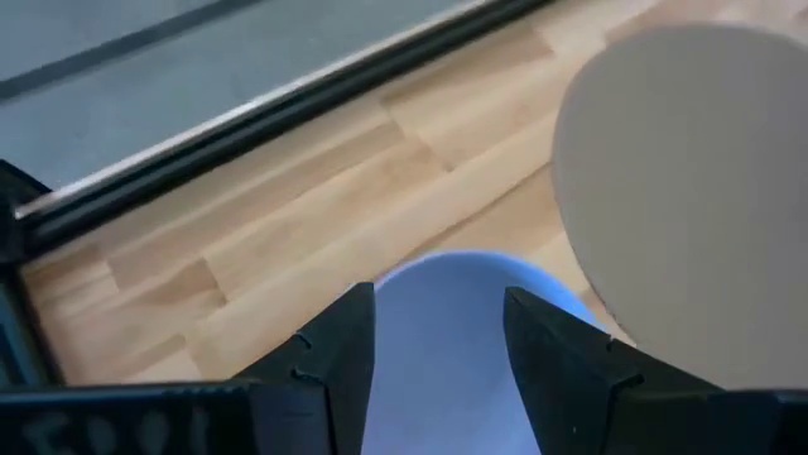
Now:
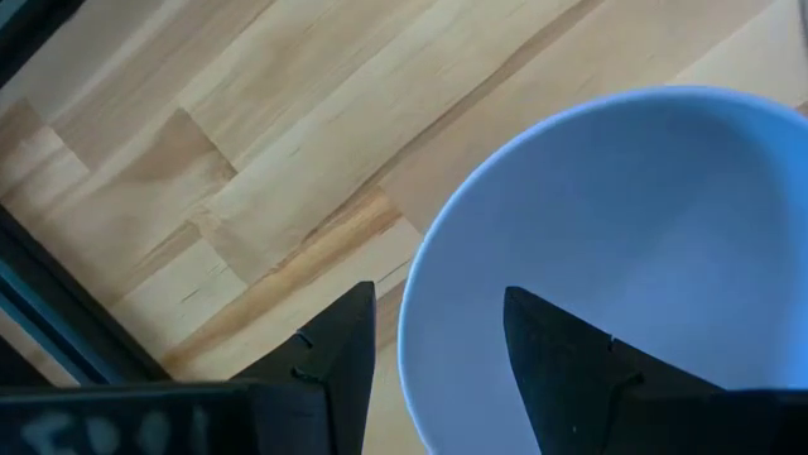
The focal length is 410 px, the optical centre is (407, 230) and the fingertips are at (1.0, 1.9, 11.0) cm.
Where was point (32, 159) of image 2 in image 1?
[80, 280]
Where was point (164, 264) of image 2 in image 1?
[148, 366]
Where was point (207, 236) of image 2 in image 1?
[189, 347]
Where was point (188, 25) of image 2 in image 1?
[224, 212]
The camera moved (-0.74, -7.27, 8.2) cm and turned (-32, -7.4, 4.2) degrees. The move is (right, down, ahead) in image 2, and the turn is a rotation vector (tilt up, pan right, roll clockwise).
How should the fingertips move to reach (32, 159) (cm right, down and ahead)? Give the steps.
Match in image 1: (80, 280)
Lens distortion: small
Without the rotation = (80, 280) rotated by (32, 7.4, -4.2) degrees = (135, 68)
Disparity in x = 135 - 32 = 103 px
Pixels from centre = 135 - 407 = -272 px
Depth = (focal length * move right - pixels from centre * move ahead) / disparity = (410 * (-0.74) - (-272) * 8.2) / 103 = (-303.4 - (-2230.4)) / 103 = 1927 / 103 = 18.7 cm
Right of the camera: about -17.4 cm
Down from the camera: about -3.3 cm
From the fingertips = (right, down, depth) - fingertips = (-17.4, -3.3, 18.7) - (1.0, 1.9, 11.0) = (-18.4, -5.2, 7.7) cm
Between the fingers? no
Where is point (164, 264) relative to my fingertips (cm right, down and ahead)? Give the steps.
Match in image 1: (148, 366)
Lens distortion: small
Without the rotation = (148, 366) rotated by (32, 7.4, -4.2) degrees = (226, 144)
Disparity in y = 144 - 264 = -120 px
Pixels from centre = 144 - 230 = -86 px
Depth = (focal length * move down - pixels from centre * move ahead) / disparity = (410 * (-7.27) - (-86) * 8.2) / (-120) = (-2980.7 - (-705.2)) / (-120) = -2275.5 / (-120) = 19.0 cm
Right of the camera = (x - centre x) * depth / focal length = (164 - 407) * 19.0 / 410 = -11.3 cm
Down from the camera = (y - centre y) * depth / focal length = (264 - 230) * 19.0 / 410 = 1.6 cm
From the fingertips = (right, down, depth) - fingertips = (-11.3, 1.6, 19.0) - (1.0, 1.9, 11.0) = (-12.3, -0.3, 8.0) cm
Between the fingers? no
